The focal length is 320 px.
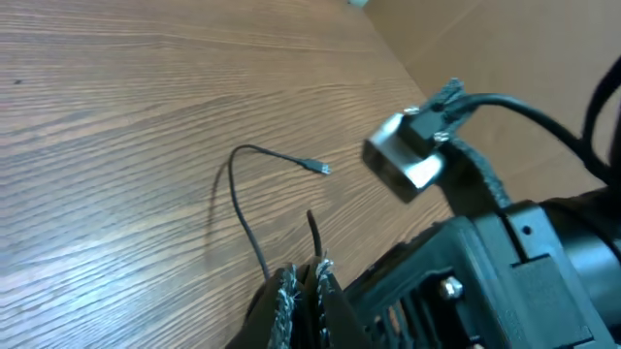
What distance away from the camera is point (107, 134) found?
0.30 metres

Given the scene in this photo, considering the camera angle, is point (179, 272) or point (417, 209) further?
point (417, 209)

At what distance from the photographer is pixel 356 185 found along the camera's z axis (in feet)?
1.60

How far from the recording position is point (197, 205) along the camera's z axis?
319 millimetres

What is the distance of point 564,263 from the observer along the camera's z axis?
0.343 feet

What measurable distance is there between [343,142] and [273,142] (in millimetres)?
142

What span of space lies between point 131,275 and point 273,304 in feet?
0.78

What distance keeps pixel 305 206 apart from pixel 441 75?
0.61 metres

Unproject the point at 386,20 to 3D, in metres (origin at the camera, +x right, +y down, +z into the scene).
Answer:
(0.208, -0.427, 0.866)

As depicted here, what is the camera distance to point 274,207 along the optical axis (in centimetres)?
37.4

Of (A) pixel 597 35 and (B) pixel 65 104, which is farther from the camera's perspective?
(A) pixel 597 35

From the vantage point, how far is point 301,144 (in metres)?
0.46

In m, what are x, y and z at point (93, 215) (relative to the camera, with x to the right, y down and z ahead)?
(-0.181, 0.034, 0.260)

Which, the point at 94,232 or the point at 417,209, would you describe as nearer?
the point at 94,232

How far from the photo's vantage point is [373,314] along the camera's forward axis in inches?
4.42

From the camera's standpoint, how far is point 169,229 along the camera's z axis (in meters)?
0.29

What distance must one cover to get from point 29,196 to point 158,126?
0.422 ft
